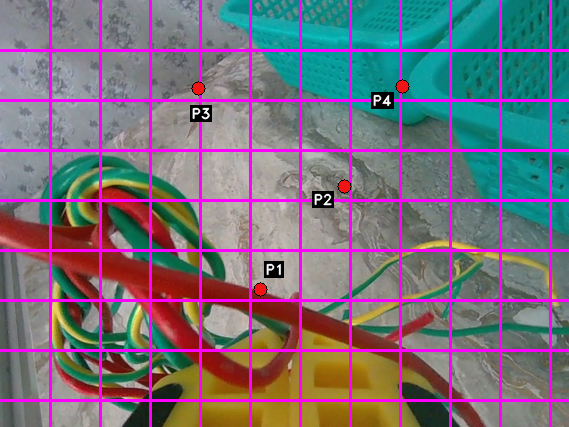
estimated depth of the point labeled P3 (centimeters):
51.4
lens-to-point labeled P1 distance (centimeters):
26.5
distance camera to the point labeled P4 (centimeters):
26.5
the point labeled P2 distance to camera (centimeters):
30.0
